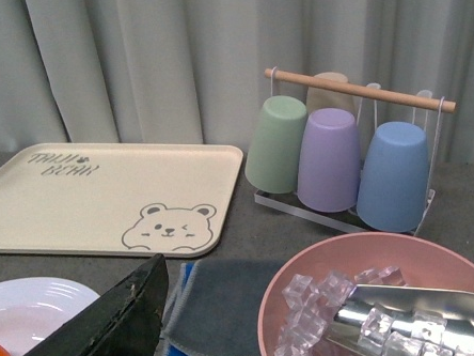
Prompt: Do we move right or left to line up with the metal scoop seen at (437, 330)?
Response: right

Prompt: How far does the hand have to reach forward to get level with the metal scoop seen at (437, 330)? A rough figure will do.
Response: around 14 centimetres

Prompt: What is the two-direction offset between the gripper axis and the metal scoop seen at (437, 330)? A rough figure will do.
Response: 10 centimetres to the right and 20 centimetres down

